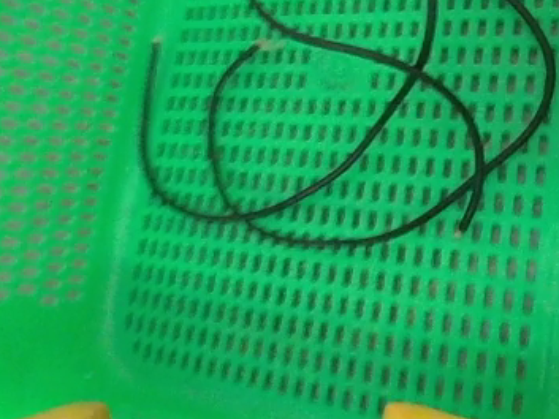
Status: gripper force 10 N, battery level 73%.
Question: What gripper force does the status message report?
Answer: The status message reports a gripper force of 10 N.

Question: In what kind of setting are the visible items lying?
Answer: The items are lying inside a green perforated basket.

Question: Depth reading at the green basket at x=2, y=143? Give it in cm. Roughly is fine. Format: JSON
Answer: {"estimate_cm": 24}

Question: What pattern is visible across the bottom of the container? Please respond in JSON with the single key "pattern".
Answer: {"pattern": "rows of small rectangular holes"}

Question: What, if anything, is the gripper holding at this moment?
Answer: The gripper does not appear to be holding anything.

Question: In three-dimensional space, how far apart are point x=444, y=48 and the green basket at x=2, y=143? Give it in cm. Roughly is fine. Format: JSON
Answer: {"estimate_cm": 18}

